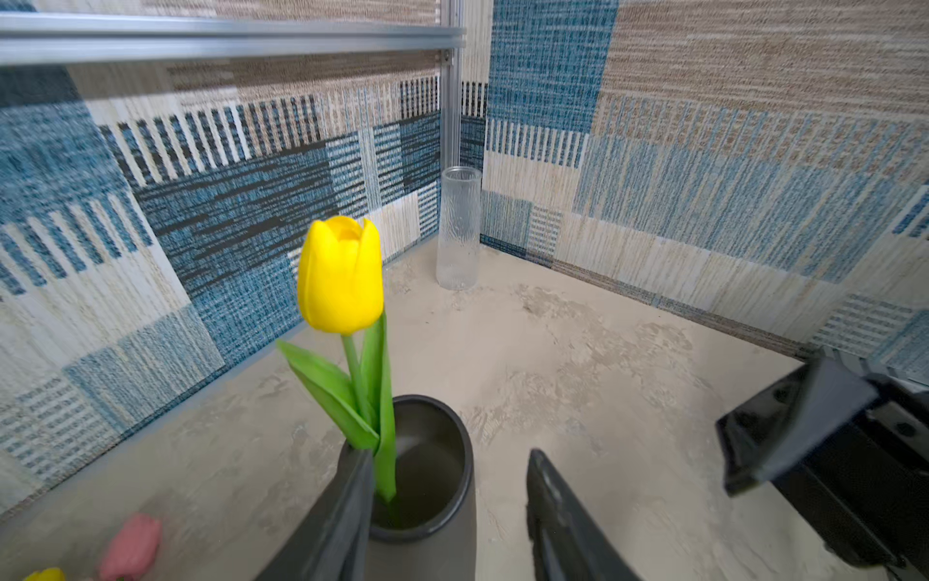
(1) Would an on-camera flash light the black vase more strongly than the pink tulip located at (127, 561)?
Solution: Yes
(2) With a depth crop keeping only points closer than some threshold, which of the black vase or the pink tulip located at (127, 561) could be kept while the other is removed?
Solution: The black vase
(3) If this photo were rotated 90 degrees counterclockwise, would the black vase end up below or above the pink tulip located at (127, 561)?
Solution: Above
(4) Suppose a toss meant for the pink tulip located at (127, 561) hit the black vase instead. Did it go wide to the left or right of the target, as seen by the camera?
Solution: Right
